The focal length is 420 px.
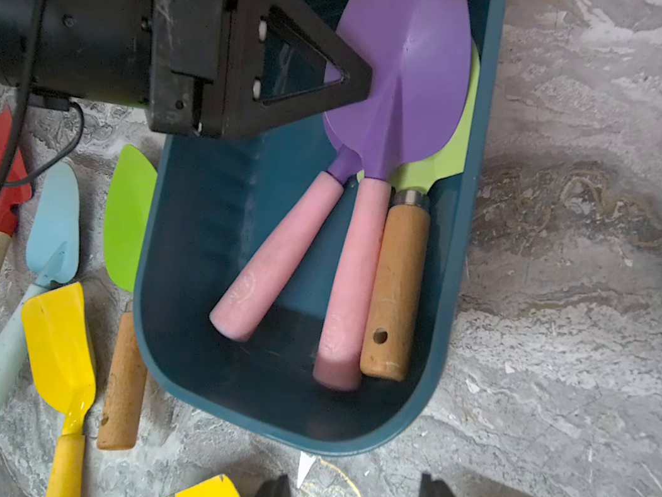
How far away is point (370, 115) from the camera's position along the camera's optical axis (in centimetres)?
22.8

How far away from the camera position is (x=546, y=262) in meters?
0.201

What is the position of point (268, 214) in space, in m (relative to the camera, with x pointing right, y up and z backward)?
(-0.039, 0.020, -0.273)

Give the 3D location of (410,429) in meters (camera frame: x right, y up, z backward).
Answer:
(0.042, -0.088, -0.216)

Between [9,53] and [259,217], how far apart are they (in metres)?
0.144

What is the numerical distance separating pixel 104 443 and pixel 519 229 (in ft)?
0.871

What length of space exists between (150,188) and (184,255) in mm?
104

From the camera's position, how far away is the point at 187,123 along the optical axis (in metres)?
0.162

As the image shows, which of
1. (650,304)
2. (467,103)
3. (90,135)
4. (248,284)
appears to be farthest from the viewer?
(90,135)

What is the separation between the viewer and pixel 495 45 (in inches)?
6.35

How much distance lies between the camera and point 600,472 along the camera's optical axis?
176 mm

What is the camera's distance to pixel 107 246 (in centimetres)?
33.3

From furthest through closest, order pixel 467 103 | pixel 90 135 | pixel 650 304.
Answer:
1. pixel 90 135
2. pixel 467 103
3. pixel 650 304

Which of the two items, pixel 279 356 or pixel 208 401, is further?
pixel 279 356

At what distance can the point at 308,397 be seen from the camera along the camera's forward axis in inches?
8.41

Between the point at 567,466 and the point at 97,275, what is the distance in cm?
34.1

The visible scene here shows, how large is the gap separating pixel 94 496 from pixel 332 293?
0.237 m

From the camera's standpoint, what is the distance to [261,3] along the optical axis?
170 mm

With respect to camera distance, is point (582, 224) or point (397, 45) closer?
point (582, 224)

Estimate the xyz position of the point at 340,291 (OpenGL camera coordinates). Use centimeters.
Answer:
(0.5, -2.1, -21.7)

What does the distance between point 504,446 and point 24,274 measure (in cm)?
40.9

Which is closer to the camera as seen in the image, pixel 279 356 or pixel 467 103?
pixel 467 103

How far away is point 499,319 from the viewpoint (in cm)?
20.6
